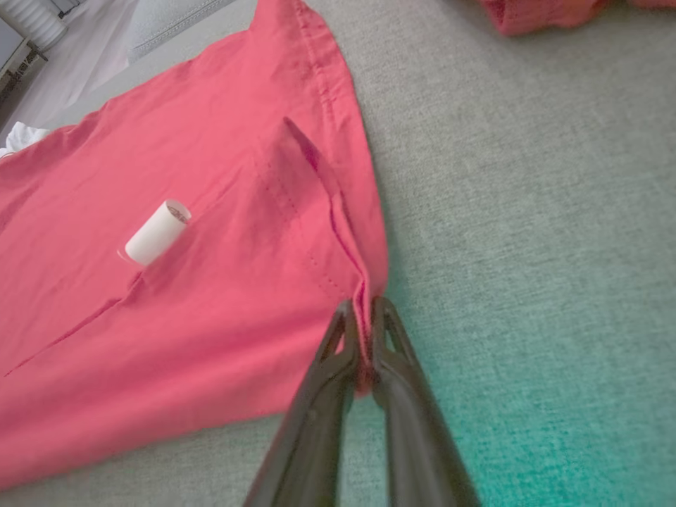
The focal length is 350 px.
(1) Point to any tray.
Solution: I'd need a view that shows the tray, and this one doesn't.
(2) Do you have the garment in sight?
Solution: Yes
